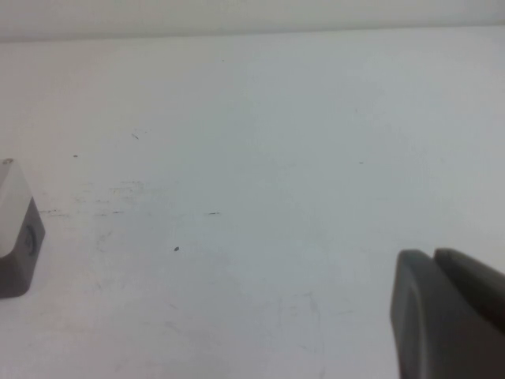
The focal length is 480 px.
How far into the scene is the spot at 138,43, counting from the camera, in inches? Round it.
28 in
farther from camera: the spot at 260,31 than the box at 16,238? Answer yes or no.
Yes
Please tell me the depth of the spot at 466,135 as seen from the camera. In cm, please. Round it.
45 cm
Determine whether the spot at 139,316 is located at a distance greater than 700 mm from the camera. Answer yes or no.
No
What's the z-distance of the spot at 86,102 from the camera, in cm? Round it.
56 cm
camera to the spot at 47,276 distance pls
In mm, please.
333 mm
